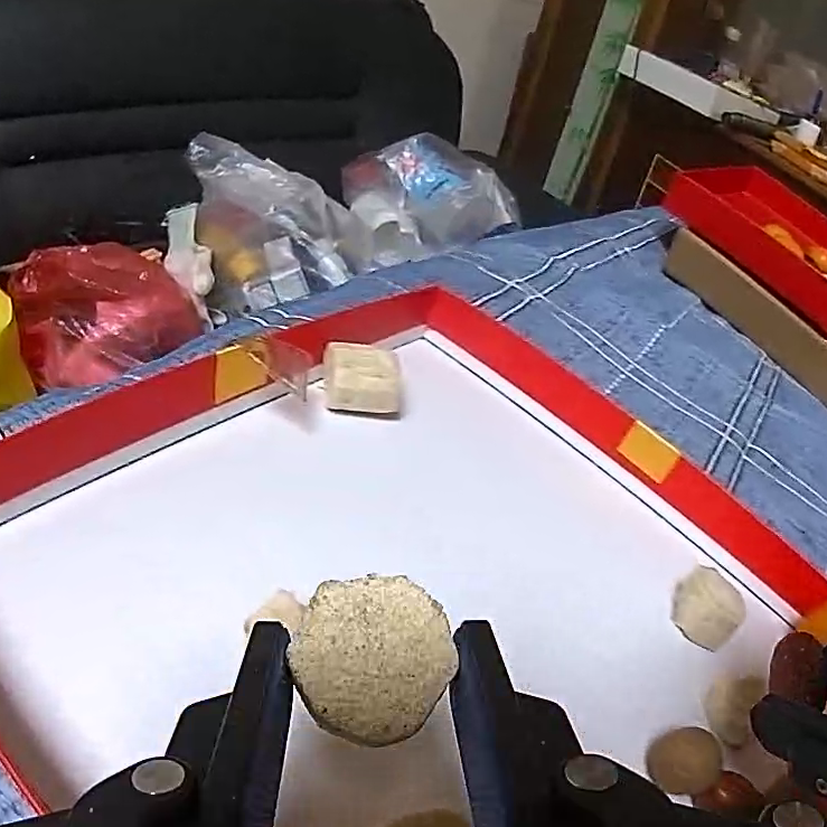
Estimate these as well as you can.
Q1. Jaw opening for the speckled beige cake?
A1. About 2.7 centimetres

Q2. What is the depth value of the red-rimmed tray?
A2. About 22.8 centimetres

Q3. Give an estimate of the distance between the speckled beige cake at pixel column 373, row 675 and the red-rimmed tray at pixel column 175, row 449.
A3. About 14.2 centimetres

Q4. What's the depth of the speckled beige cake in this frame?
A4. About 10.8 centimetres

